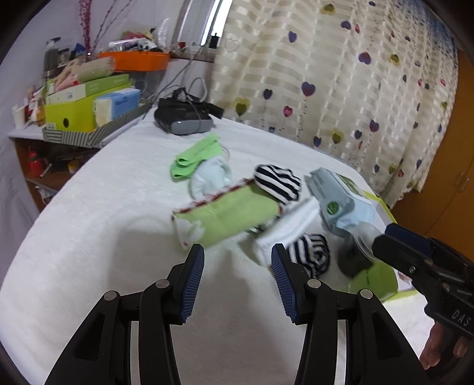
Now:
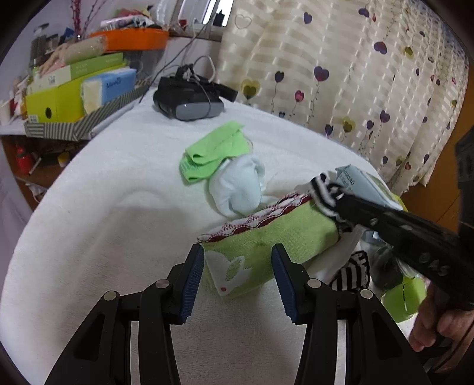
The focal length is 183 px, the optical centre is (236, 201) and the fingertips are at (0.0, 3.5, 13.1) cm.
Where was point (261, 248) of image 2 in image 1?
[215, 216]
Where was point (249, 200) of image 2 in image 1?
[215, 189]
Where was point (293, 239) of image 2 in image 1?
[238, 210]
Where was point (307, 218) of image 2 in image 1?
[250, 195]
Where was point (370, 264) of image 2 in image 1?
[330, 248]
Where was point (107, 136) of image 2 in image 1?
[114, 145]
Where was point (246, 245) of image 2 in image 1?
[204, 214]
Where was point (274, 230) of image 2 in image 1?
[224, 204]
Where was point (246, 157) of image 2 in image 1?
[214, 157]
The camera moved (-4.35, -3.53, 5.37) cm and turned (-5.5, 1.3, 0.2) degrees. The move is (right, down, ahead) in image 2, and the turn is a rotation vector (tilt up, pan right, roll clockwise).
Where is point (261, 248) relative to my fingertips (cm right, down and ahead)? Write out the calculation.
Match in image 1: (215, 216)
Lens distortion: small
Without the rotation = (215, 216) rotated by (5.5, -1.3, -0.2) degrees = (211, 198)
Shift in x = 211 − 261 = -50 px
Pixels from centre = 211 − 236 = -25 px
Depth = (focal length × move right − pixels from centre × move ahead) / shift = (183 × (-4.35) − (-25) × 5.37) / (-50) = (-796.05 − (-134.25)) / (-50) = -661.8 / (-50) = 13.2 cm
Right of the camera = (x − centre x) × depth / focal length = (261 − 236) × 13.2 / 183 = 1.8 cm
Down from the camera = (y − centre y) × depth / focal length = (248 − 201) × 13.2 / 183 = 3.4 cm
From the fingertips = (right, down, depth) − fingertips = (1.8, 3.4, 13.2) − (0.0, 3.5, 13.1) = (1.8, -0.1, 0.1) cm
Between the fingers? yes
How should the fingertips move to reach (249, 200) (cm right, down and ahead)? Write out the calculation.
Match in image 1: (215, 189)
Lens distortion: small
Without the rotation = (215, 189) rotated by (5.5, -1.3, -0.2) degrees = (210, 171)
Shift in x = 210 − 249 = -39 px
Pixels from centre = 210 − 236 = -26 px
Depth = (focal length × move right − pixels from centre × move ahead) / shift = (183 × (-4.35) − (-26) × 5.37) / (-39) = (-796.05 − (-139.62)) / (-39) = -656.43 / (-39) = 16.8 cm
Right of the camera = (x − centre x) × depth / focal length = (249 − 236) × 16.8 / 183 = 1.2 cm
Down from the camera = (y − centre y) × depth / focal length = (200 − 201) × 16.8 / 183 = -0.1 cm
From the fingertips = (right, down, depth) − fingertips = (1.2, -0.1, 16.8) − (0.0, 3.5, 13.1) = (1.2, -3.6, 3.7) cm
Between the fingers? no
